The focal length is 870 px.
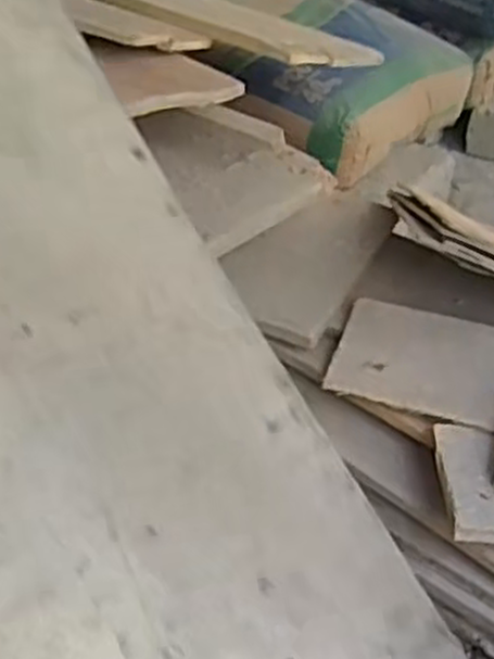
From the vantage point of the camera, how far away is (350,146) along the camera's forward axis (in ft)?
3.101

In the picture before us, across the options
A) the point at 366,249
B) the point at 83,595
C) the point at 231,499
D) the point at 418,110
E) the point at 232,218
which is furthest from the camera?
the point at 418,110

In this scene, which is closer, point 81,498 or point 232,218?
point 81,498

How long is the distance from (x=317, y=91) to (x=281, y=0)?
24.4 centimetres

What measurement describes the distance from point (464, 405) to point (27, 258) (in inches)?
16.03

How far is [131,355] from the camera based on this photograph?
16.18 inches

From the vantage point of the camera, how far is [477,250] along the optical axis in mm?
688

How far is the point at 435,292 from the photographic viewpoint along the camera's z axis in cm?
81.0

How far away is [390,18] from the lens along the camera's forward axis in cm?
115.8

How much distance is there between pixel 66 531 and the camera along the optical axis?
0.364 m

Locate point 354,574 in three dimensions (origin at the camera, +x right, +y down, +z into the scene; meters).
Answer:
(0.053, 0.120, 0.421)

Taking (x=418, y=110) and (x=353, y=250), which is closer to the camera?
(x=353, y=250)

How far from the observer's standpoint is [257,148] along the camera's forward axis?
821 mm

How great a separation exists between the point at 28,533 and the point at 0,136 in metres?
0.188

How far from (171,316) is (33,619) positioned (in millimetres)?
155

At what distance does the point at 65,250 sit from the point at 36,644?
0.577 ft

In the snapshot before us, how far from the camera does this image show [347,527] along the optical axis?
433 millimetres

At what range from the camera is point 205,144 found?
32.43 inches

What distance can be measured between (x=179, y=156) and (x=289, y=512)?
0.465 meters

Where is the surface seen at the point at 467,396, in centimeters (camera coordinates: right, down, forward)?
(18.0, 5.5, 69.6)

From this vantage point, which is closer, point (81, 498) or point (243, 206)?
point (81, 498)

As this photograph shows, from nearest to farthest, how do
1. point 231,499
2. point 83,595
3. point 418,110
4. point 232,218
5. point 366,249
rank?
point 83,595
point 231,499
point 232,218
point 366,249
point 418,110

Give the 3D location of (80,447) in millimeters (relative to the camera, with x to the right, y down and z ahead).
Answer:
(-71, 51, 381)
